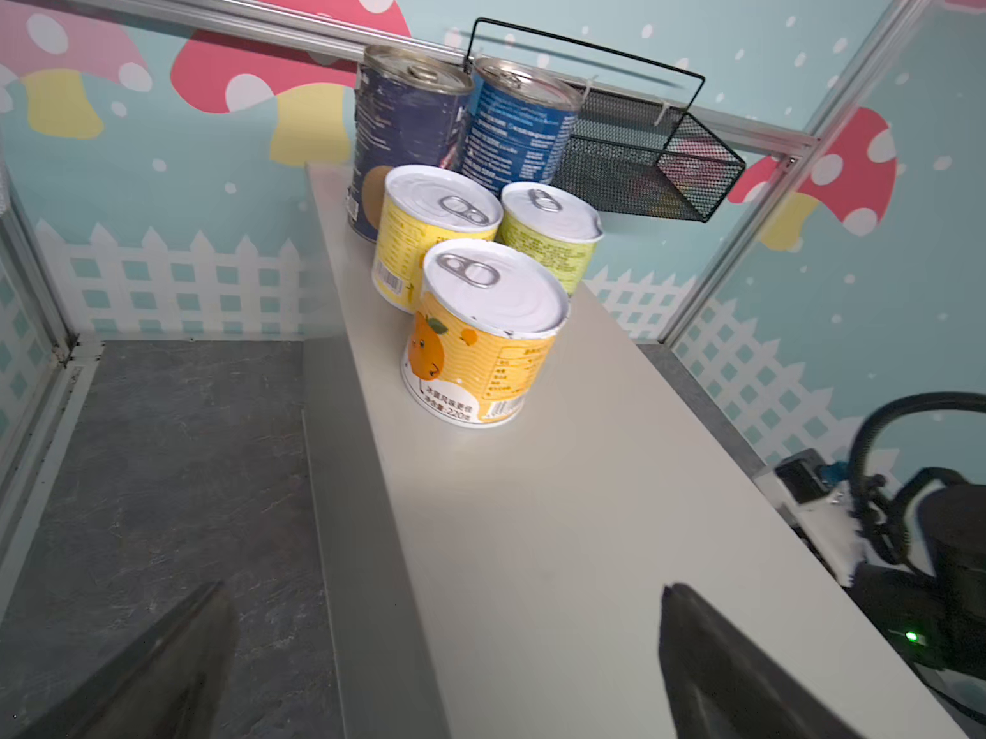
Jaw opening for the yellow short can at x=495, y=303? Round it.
approximately 0.07 m
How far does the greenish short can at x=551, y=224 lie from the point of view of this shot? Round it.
approximately 0.28 m
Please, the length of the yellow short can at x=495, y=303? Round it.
approximately 0.09 m
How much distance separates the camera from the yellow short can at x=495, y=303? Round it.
approximately 0.20 m
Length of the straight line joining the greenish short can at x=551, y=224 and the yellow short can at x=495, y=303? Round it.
approximately 0.11 m
